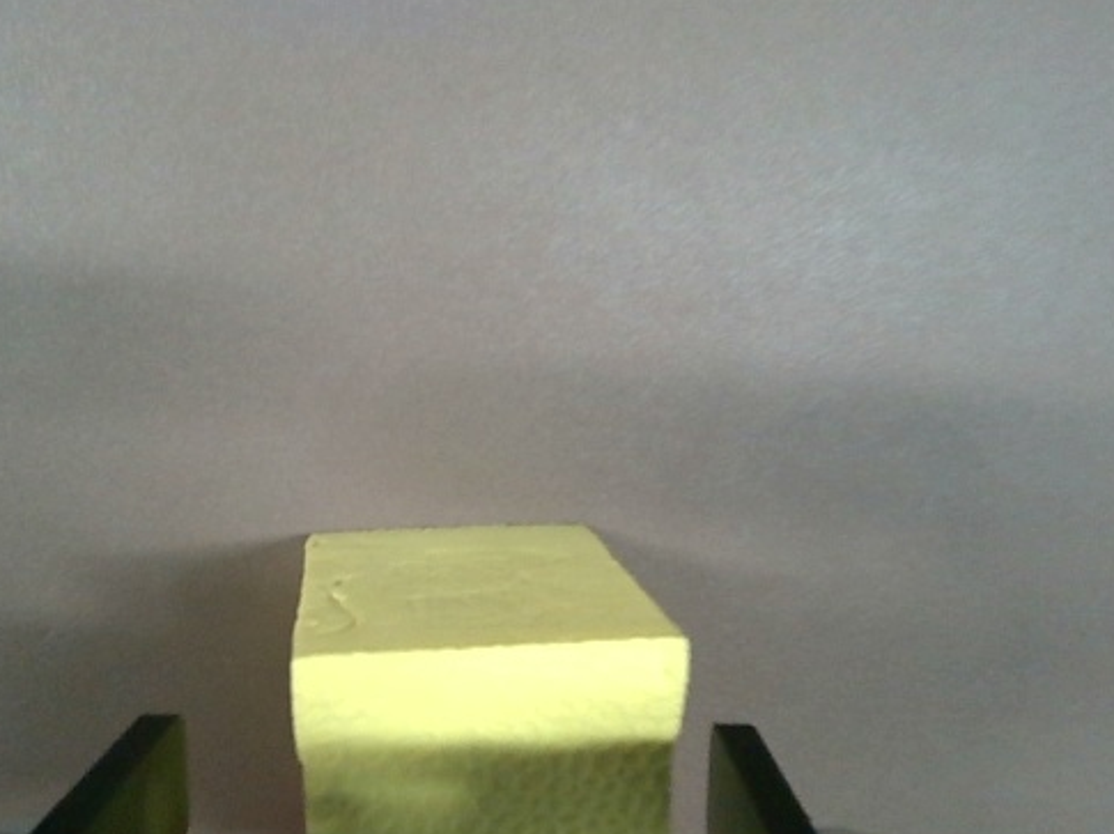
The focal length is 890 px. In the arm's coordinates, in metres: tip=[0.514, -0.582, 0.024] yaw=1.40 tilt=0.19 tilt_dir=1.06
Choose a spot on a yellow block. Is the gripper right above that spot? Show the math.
Yellow block: at (485, 747)
Where the gripper would land: (449, 769)
Gap right in the picture ≈ 0.001 m
Gap up in the picture ≈ 0.024 m
Picture right, in the arm's axes = (cos(yaw), sin(yaw)) = (cos(1.40), sin(1.40)) = (0.170, 0.985)
Picture up, in the arm's axes = (-sin(yaw), cos(yaw)) = (-0.985, 0.170)
Move = gap right × picture right + gap up × picture up = 0.001 × (0.170, 0.985) + 0.024 × (-0.985, 0.170) = (-0.023, 0.005) m
New position = tip + move = (0.514, -0.582) + (-0.023, 0.005) = (0.491, -0.577) m
Length of the move = √((-0.023)² + 0.005²) = 0.024 m
Lined up (within 0.02 m)? 0.024 ≥ 0.02, so no
